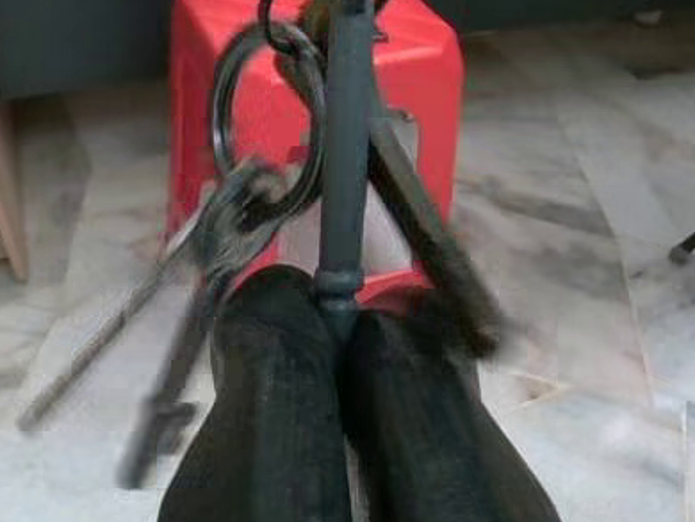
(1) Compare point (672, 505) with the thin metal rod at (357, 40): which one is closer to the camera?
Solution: The thin metal rod at (357, 40) is nearer the lens.
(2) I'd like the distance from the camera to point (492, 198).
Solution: Close to 1.307 metres.
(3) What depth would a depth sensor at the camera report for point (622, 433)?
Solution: Roughly 0.983 metres from the viewpoint.
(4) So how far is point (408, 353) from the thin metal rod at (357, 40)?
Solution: Estimated: 0.043 metres.
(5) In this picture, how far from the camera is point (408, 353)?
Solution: 0.081 metres from the camera.
